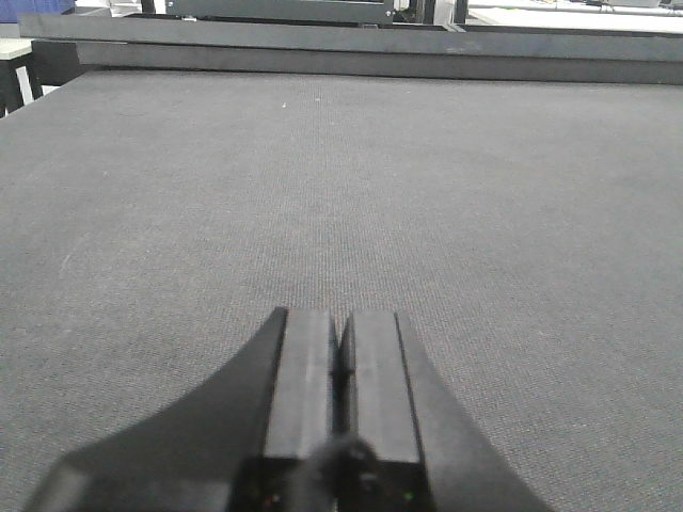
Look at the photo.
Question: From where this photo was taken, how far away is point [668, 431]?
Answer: About 25.7 cm

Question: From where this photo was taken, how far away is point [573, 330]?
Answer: About 32.6 cm

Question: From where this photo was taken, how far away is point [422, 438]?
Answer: About 7.7 cm

